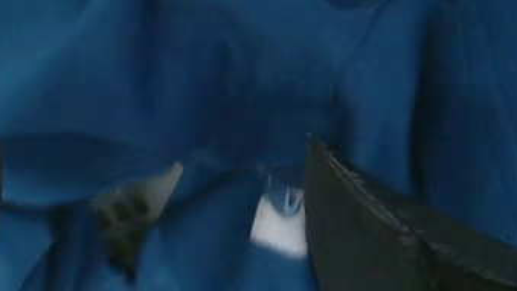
Camera view: the blue fabric near (441, 22) left or right of the gripper? Right
How far in front of the end effector tip, along its axis, is the blue fabric near (441, 22)? A rough figure will do. 30 mm
